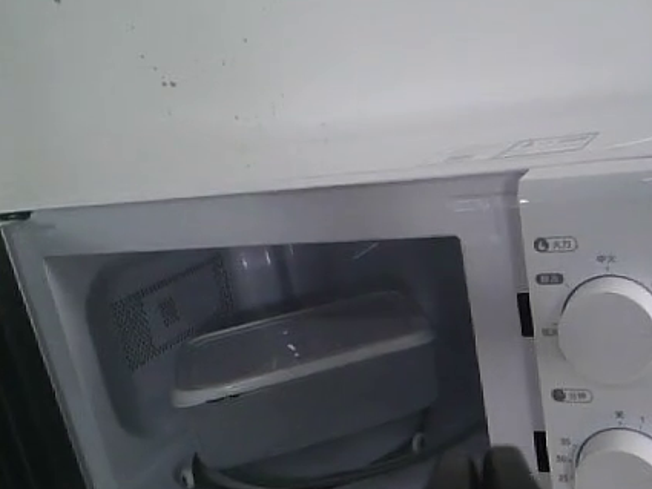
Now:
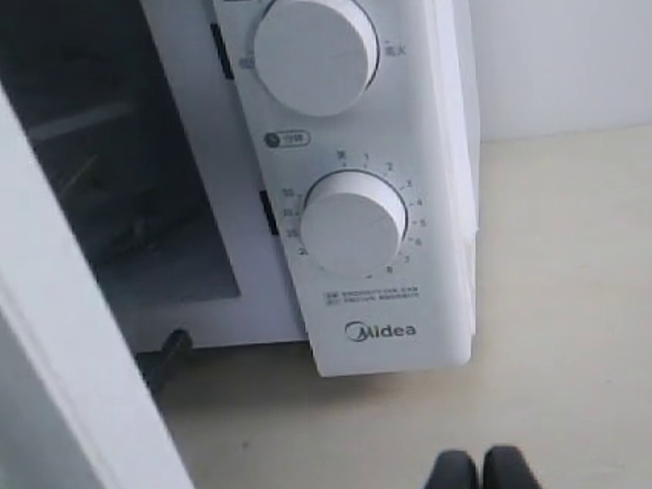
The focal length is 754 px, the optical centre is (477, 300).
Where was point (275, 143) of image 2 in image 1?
[561, 398]
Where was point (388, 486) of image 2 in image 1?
out of view
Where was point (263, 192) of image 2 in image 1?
[539, 432]
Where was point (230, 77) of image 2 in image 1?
[529, 336]
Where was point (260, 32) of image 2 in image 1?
[566, 312]
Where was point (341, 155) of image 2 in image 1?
[619, 415]
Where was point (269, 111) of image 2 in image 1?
[560, 370]
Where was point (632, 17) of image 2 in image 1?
out of view
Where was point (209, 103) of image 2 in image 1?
[505, 356]
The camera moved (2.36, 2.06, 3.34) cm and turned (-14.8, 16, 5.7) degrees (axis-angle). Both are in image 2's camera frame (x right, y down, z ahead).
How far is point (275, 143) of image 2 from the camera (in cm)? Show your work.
Same point in image 1: (561, 398)
Lens distortion: small
Without the rotation = (561, 398) rotated by (14.8, -16, -5.7) degrees = (348, 203)
Shift in x = 348 - 275 = 73 px
Pixels from centre = 348 - 477 = -129 px
Depth = (focal length × move right - pixels from centre × move ahead) / shift = (754 × 2.36 - (-129) × 3.34) / 73 = (1779.44 - (-430.86)) / 73 = 2210.3 / 73 = 30.3 cm
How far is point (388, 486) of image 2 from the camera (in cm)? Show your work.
Same point in image 1: out of view, so can't triangulate
Estimated depth ≈ 34.9 cm
